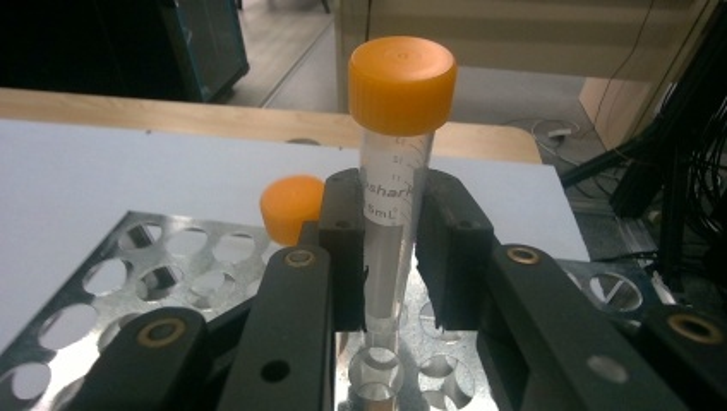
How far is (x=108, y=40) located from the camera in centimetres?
121.9

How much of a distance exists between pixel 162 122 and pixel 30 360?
36.1 centimetres

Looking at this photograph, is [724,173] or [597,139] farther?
[597,139]

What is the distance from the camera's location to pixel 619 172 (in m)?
1.412

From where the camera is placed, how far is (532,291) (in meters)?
0.063

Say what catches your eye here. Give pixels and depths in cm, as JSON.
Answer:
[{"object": "perforated metal rack", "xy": [129, 274], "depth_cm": 15.8}]

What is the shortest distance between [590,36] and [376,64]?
1.483 metres

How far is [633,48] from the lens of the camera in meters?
1.222

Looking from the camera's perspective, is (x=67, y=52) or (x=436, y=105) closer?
(x=436, y=105)

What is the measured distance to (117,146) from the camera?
362 millimetres

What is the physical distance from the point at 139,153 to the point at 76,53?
117.3 centimetres

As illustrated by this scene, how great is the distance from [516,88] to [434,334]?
2.192 meters

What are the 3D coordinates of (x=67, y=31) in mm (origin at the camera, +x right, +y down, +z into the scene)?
(-909, -536, 1140)

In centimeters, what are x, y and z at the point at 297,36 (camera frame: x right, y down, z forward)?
(-46.5, -119.7, 263.7)

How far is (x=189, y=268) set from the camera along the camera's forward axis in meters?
0.159

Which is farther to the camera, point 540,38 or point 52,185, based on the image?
point 540,38

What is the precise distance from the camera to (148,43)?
129.2 centimetres

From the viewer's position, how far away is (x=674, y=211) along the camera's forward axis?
1.064 meters
